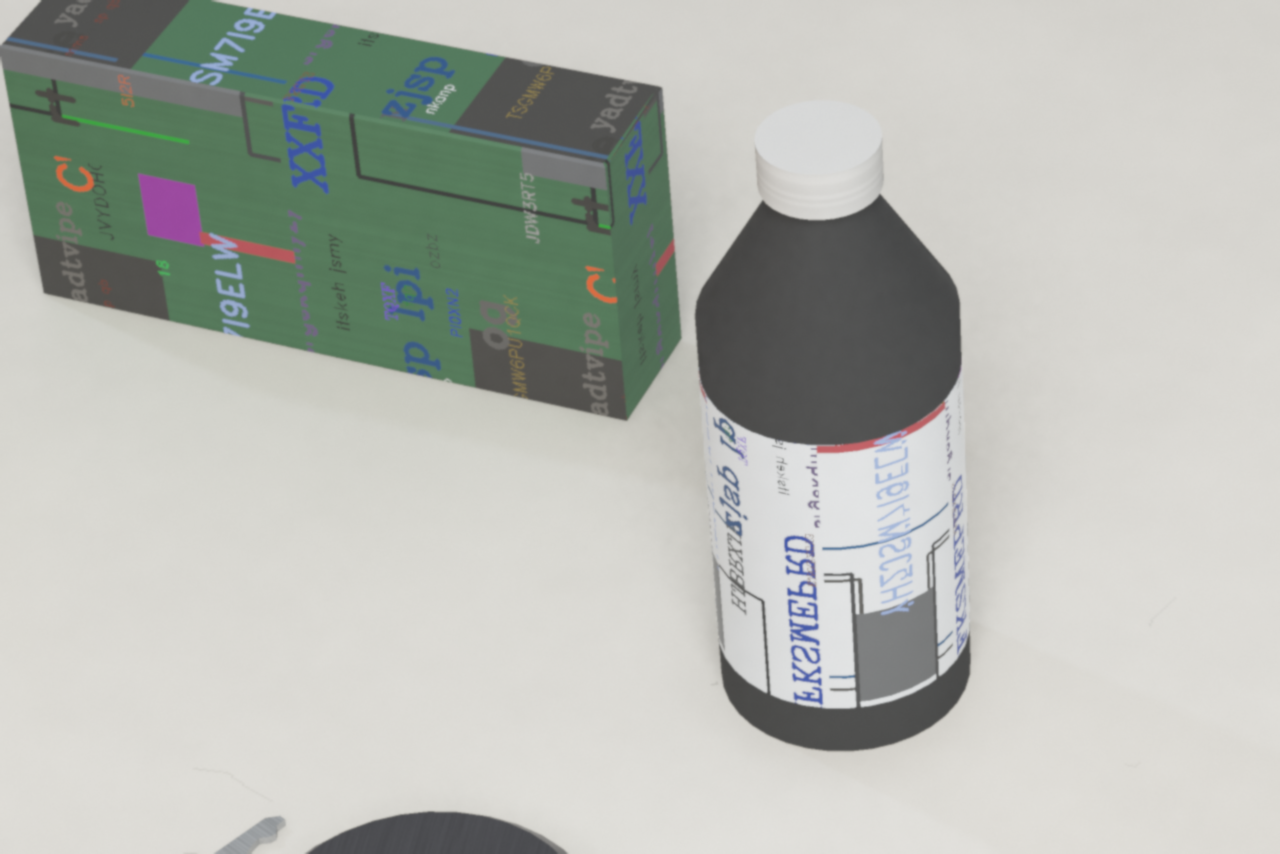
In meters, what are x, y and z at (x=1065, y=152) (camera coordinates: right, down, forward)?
(0.124, -0.080, 1.387)

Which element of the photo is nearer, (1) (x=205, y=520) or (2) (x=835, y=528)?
(2) (x=835, y=528)

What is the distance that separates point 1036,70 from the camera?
1.420 meters

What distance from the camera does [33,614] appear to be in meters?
1.256

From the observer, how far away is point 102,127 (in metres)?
1.314

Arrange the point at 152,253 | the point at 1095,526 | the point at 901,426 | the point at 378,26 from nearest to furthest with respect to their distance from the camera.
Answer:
the point at 901,426 → the point at 1095,526 → the point at 152,253 → the point at 378,26

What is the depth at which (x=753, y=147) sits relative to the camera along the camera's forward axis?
1.399 metres

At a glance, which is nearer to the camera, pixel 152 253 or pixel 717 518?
pixel 717 518

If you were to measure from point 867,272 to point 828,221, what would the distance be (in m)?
0.016

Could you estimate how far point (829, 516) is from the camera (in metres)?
1.146

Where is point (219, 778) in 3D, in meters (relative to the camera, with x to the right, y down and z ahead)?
(-0.107, 0.089, 1.202)

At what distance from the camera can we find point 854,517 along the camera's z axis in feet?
3.760

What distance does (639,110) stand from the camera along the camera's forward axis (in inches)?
49.84

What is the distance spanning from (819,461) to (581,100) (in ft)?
0.580

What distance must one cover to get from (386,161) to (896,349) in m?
0.209

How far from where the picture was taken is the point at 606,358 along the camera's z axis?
129.0cm

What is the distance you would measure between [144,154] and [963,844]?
0.317 metres

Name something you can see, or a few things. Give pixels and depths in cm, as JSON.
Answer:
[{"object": "box", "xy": [351, 194], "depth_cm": 129.1}]
